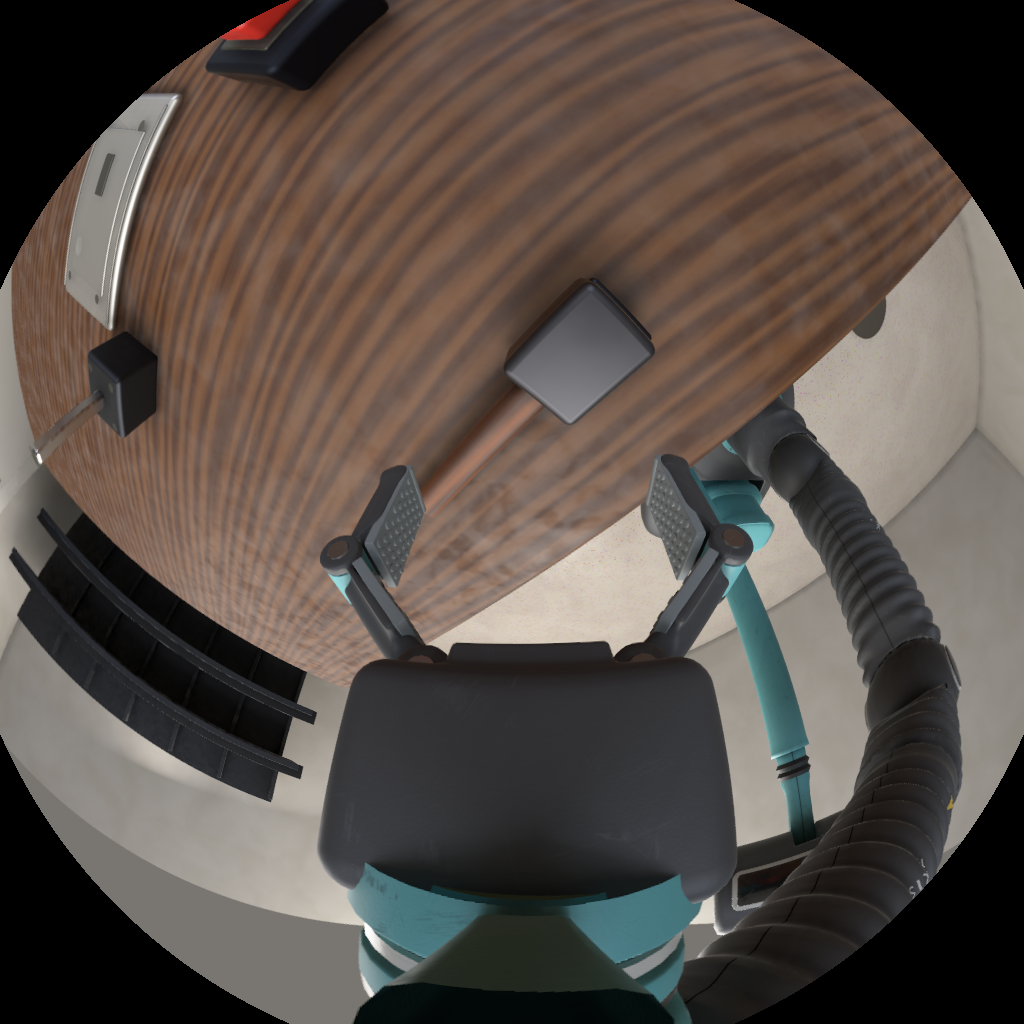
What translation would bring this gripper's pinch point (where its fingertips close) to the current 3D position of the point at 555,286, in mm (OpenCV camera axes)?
(17, -123, 35)

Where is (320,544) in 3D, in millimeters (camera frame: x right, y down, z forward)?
(-218, 37, 339)

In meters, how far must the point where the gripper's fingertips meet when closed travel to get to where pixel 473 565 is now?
0.23

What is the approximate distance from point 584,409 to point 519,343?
0.05 meters

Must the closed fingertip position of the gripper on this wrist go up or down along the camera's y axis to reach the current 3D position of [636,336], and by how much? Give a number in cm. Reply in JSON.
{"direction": "up", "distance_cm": 7.9}

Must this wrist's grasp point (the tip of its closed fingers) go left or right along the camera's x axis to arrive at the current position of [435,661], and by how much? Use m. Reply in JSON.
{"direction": "left", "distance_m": 0.026}

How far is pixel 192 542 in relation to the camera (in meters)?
0.37

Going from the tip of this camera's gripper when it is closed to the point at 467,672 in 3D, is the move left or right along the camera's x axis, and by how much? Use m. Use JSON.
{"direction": "left", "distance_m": 0.017}

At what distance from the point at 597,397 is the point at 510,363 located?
0.05 m

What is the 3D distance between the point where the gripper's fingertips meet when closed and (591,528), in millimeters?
181

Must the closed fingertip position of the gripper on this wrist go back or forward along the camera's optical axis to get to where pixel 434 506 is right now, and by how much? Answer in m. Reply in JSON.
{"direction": "forward", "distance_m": 0.128}

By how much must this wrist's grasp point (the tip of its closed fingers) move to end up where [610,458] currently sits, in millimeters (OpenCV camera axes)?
(68, -29, 116)

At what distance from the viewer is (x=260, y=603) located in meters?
0.46

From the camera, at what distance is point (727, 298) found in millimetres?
159

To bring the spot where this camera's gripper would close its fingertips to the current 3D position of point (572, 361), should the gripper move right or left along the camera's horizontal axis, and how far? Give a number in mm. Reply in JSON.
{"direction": "right", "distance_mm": 23}

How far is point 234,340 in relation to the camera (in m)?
0.18

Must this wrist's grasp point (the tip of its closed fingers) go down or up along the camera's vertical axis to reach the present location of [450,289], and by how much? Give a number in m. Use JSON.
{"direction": "up", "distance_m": 0.124}

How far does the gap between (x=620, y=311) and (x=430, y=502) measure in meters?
0.19

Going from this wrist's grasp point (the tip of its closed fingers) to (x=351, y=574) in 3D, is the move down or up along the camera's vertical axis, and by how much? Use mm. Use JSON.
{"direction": "down", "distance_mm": 31}

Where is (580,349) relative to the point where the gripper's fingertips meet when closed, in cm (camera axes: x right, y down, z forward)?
(2.7, -7.2, 2.4)
